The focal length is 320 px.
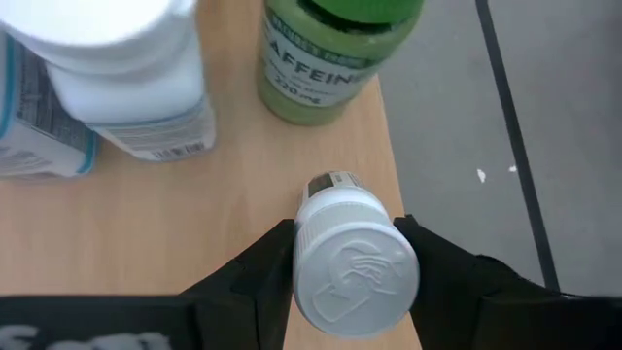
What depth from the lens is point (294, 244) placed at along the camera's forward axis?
8.7cm

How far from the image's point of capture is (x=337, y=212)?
0.084 meters

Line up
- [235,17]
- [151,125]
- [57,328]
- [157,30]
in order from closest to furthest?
[57,328]
[157,30]
[151,125]
[235,17]

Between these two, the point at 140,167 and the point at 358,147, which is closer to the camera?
the point at 140,167

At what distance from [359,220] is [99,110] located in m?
0.068

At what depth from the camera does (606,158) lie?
1.143 metres

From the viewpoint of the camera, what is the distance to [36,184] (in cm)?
12.6

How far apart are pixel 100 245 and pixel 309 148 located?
3.87 inches

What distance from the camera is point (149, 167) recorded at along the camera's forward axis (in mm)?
135

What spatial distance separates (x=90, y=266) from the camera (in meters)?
0.126

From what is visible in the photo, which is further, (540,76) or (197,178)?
(540,76)

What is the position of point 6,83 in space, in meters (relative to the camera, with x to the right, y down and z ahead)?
(-0.079, -0.024, 0.081)

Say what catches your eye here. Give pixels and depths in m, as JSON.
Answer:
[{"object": "white-capped bottle", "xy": [355, 277], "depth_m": 0.078}]

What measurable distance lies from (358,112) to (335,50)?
7.2 cm

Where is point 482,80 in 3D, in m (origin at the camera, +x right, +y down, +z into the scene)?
(0.573, -0.322, 1.051)

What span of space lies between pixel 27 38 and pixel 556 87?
1464mm

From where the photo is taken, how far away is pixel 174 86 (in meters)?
0.075

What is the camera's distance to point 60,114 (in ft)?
0.343
